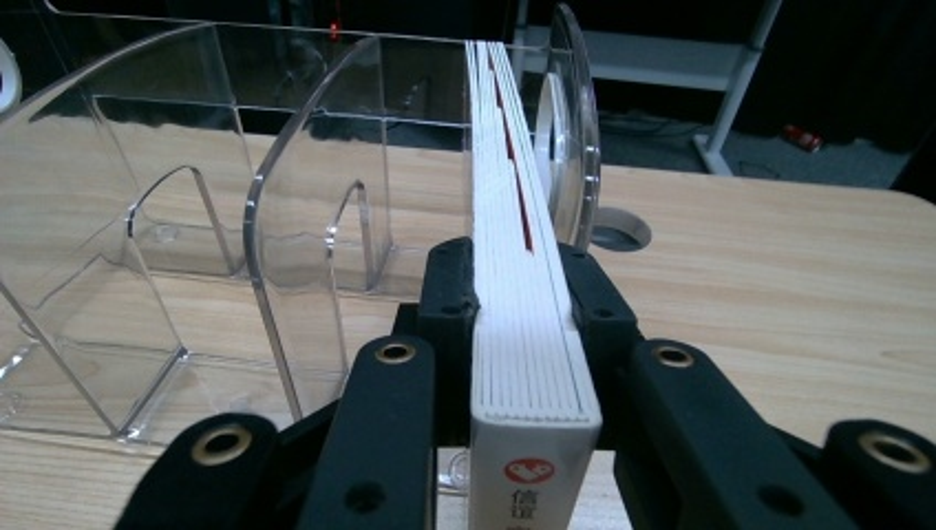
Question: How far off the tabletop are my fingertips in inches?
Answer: 4.4

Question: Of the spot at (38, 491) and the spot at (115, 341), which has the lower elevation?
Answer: spot at (38, 491)

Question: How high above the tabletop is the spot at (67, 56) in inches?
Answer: 4.2

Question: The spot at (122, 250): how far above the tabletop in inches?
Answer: 2.7

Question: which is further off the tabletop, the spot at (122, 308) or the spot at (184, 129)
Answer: spot at (184, 129)

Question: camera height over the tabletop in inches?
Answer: 7.5

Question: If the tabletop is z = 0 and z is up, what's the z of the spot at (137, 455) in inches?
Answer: 0.0

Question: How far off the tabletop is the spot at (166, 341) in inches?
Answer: 0.8

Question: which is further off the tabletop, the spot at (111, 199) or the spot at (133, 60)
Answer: spot at (133, 60)

